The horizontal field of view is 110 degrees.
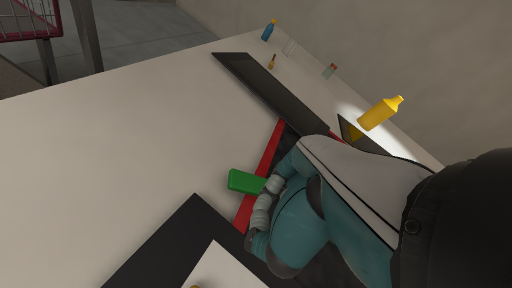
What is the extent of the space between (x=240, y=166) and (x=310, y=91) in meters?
0.687

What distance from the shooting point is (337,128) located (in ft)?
2.616

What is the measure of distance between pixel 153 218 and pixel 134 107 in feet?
0.661

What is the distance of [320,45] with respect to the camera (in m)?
2.281

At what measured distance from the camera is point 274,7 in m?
2.202

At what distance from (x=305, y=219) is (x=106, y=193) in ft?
0.849

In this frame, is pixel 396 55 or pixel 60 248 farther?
pixel 396 55

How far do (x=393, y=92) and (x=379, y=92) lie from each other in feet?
0.511

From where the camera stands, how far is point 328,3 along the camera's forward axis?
2032 mm

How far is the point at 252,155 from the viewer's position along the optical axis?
41.1 cm

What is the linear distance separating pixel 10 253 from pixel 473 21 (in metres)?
3.150

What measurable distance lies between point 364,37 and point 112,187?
2.696 meters

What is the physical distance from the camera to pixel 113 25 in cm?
156.7

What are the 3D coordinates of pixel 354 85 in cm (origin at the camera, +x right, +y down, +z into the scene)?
(131.6, -78.2, 242.0)

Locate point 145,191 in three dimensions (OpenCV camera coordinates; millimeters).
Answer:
(-155, 67, 254)

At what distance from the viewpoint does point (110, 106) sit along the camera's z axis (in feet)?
0.988

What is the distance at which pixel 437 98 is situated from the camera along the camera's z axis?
7.301 feet

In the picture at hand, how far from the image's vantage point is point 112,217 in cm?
21.8

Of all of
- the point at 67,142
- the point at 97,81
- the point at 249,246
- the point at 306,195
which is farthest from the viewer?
the point at 97,81

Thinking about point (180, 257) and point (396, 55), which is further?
point (396, 55)

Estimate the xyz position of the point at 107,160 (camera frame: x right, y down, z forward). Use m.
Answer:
(-0.206, 0.023, 0.252)

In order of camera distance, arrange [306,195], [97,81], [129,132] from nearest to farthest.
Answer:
[306,195] < [129,132] < [97,81]

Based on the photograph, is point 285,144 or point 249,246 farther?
point 285,144
